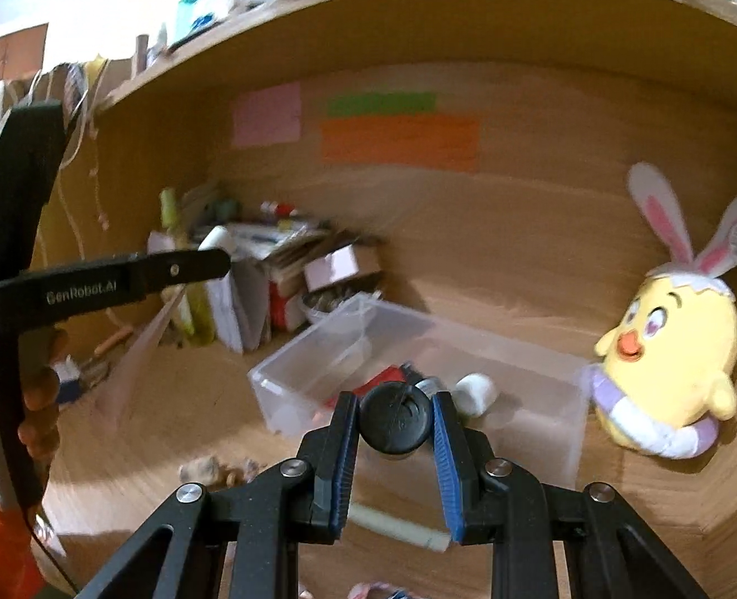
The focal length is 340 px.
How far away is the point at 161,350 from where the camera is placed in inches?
17.25

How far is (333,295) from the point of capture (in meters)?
0.421

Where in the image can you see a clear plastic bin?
(531, 394)

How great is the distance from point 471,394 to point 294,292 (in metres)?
0.260

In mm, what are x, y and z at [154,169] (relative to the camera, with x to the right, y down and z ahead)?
(-351, -215, 453)

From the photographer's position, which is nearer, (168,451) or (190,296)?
(168,451)

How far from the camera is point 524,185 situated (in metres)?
0.332

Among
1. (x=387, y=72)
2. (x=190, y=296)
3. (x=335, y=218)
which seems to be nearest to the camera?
(x=387, y=72)

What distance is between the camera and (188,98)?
463 millimetres

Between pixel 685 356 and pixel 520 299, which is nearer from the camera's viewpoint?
pixel 685 356

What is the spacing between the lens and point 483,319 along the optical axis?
42.4 cm

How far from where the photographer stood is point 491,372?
0.328m

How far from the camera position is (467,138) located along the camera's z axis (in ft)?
1.114

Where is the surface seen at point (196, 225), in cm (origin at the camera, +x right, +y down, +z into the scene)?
(-26.9, -11.8, 47.9)

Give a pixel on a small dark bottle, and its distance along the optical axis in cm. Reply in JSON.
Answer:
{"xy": [395, 415], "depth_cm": 10.8}

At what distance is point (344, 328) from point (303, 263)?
0.383 ft

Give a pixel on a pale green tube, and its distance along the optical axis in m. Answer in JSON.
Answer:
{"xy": [397, 524], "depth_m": 0.220}

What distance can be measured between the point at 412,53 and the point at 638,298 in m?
0.333

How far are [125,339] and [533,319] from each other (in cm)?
60.8

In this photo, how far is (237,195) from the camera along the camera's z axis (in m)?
0.540
